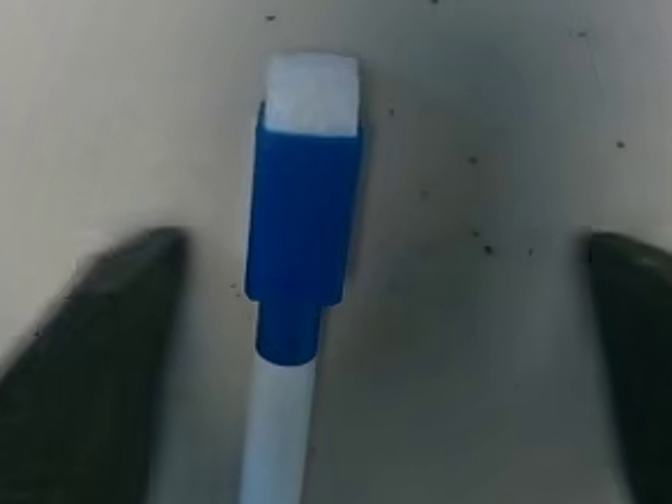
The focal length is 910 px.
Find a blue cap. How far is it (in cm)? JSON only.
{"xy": [304, 194], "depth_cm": 11.2}
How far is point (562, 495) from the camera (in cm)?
14.0
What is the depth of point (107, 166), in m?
0.114
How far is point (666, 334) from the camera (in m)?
0.101
